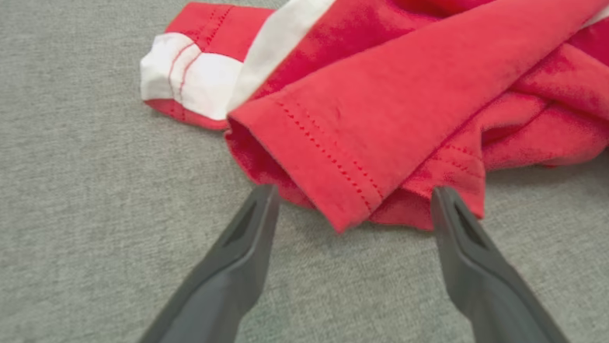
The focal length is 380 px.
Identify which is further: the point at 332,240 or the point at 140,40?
the point at 140,40

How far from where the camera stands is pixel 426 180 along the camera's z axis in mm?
116

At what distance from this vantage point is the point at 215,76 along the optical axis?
0.502 ft

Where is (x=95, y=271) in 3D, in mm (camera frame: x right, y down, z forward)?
(-62, 30, 117)

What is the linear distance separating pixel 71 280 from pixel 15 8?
0.560ft

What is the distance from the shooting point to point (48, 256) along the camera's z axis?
119 millimetres

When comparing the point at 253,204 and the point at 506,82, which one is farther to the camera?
the point at 506,82

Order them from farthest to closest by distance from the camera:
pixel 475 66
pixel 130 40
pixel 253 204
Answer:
1. pixel 130 40
2. pixel 475 66
3. pixel 253 204

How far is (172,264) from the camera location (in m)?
0.120

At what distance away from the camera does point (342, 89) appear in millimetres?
115

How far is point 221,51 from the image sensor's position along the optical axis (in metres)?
0.169

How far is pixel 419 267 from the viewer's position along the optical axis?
123 millimetres

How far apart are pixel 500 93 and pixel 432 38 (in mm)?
30

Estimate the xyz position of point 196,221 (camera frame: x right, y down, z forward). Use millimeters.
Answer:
(-35, 16, 129)

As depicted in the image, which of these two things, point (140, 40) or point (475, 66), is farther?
point (140, 40)

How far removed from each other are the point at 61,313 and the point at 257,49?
0.103 m

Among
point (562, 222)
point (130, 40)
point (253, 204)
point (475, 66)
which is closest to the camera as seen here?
point (253, 204)

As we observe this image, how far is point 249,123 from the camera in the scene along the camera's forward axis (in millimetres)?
111

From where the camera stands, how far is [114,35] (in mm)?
194

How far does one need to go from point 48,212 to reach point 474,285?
0.129 m

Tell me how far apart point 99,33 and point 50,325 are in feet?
0.469

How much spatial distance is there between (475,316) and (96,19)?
0.719 ft

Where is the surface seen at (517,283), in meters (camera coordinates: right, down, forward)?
(0.041, 0.022, 0.069)
